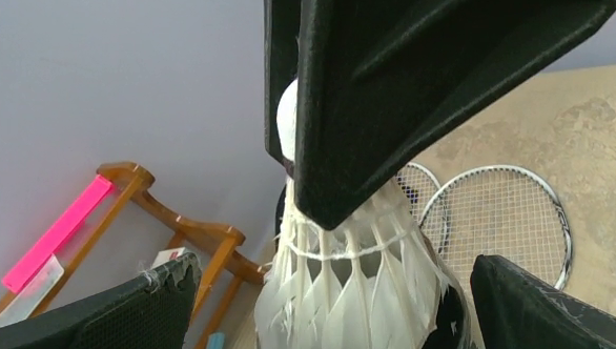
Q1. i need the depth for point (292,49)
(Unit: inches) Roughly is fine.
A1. 5

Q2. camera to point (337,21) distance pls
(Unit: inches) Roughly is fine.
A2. 3

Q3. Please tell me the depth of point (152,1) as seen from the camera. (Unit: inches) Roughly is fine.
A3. 28

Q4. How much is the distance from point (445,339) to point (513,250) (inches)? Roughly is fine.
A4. 18

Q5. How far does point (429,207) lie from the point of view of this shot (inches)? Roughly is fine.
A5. 25

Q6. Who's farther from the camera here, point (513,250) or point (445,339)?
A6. point (513,250)

